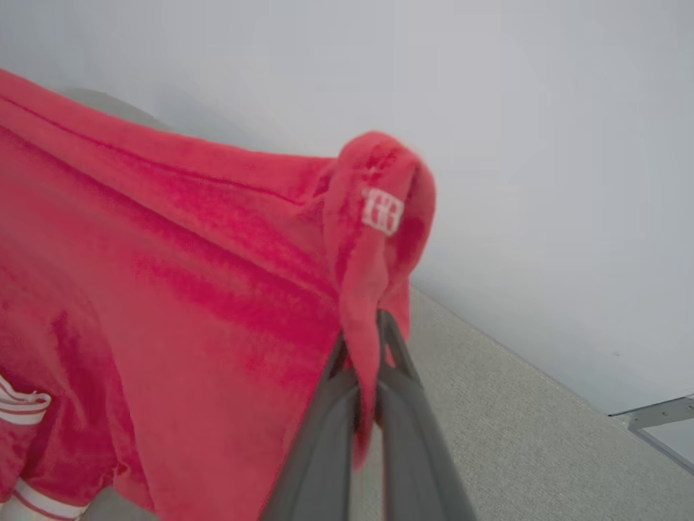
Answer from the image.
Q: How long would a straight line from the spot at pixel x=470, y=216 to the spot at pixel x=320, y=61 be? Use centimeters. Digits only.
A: 25.3
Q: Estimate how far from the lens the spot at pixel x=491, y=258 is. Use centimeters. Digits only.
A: 48.0
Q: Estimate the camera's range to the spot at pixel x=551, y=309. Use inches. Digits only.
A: 18.0
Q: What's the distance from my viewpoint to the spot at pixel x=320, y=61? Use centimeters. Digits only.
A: 39.5
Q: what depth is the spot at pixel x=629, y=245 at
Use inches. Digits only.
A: 14.5
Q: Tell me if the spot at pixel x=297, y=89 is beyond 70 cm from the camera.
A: nope
